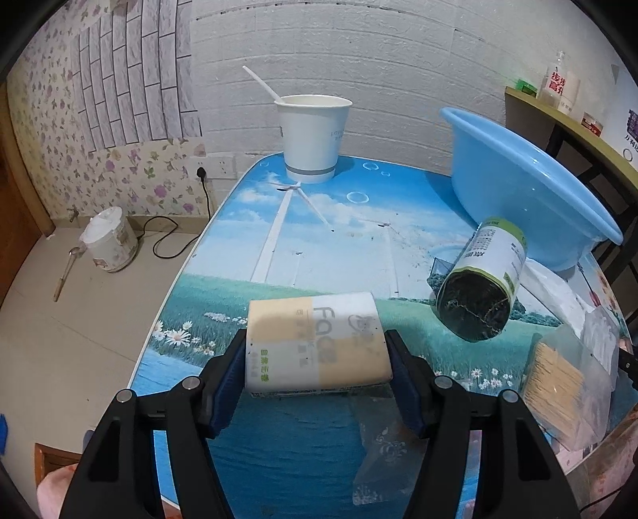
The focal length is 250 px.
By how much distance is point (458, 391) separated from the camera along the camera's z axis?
0.064m

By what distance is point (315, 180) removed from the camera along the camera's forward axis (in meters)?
0.234

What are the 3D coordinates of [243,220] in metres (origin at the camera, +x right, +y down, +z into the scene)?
(-0.062, -0.041, 0.193)

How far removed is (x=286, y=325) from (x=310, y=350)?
0.015 m

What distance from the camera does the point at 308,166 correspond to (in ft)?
0.727

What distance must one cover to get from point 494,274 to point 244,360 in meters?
0.125

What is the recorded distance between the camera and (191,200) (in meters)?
0.833

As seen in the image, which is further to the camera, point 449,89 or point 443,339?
point 449,89

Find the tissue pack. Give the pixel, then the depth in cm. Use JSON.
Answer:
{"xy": [315, 342], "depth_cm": 9.7}

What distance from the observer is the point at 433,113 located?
1.686 ft

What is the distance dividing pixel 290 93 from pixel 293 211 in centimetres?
53.5

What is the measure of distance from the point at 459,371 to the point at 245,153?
76.7 centimetres

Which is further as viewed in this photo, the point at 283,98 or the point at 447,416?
the point at 283,98

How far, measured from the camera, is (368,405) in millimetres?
105

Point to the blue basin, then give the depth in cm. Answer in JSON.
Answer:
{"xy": [513, 180], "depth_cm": 13.6}

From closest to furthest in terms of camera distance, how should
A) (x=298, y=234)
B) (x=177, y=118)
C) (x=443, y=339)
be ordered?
(x=443, y=339)
(x=298, y=234)
(x=177, y=118)

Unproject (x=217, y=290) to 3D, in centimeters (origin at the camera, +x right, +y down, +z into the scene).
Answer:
(-6.4, 1.3, 14.6)

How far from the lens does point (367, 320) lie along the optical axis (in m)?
0.102

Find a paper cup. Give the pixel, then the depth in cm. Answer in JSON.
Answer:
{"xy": [313, 135], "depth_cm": 19.4}

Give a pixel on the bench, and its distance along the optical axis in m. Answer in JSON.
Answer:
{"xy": [279, 248], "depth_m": 0.173}

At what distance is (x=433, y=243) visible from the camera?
7.37 inches
